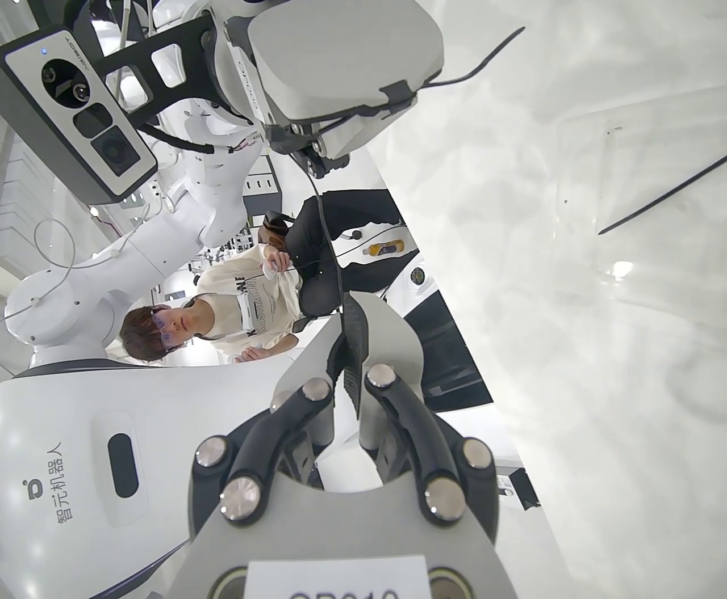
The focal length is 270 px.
camera-to-spot at pixel (371, 342) distance: 9 cm
camera depth of the spot at pixel (227, 231): 44 cm
which farther the spot at pixel (488, 420) or the spot at pixel (226, 380): The spot at pixel (488, 420)
